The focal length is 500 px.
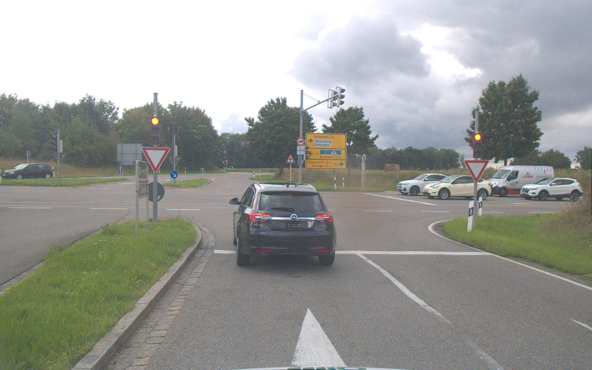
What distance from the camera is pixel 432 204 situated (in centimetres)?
2783

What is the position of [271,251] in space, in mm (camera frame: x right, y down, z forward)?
(-488, 1105, 8279)

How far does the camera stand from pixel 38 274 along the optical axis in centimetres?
678

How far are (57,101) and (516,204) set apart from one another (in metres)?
73.1

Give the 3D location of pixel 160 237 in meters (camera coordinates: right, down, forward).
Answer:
(-2.87, 1.08, 10.15)

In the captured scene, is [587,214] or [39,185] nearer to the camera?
[587,214]

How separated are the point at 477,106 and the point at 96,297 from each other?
51867mm

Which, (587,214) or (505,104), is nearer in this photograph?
(587,214)

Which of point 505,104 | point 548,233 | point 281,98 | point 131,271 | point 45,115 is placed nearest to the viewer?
point 131,271

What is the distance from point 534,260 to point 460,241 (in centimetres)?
322

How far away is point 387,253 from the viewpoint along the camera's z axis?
1090 cm

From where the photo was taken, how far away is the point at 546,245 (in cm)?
1297

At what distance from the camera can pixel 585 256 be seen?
437 inches

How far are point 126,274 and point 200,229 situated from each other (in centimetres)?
692

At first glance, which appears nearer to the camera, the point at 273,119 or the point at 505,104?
the point at 505,104

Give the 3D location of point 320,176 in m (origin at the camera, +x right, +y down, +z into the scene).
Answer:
(2.38, -0.66, 61.41)

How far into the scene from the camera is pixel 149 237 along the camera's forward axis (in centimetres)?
1011

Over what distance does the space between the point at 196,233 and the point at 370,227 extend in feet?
21.7

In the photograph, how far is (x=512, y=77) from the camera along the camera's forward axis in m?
51.5

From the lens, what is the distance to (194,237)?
11.7 meters

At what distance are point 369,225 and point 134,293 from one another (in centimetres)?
1197

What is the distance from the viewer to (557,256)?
34.0 ft

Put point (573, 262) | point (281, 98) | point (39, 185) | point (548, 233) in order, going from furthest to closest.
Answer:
1. point (281, 98)
2. point (39, 185)
3. point (548, 233)
4. point (573, 262)
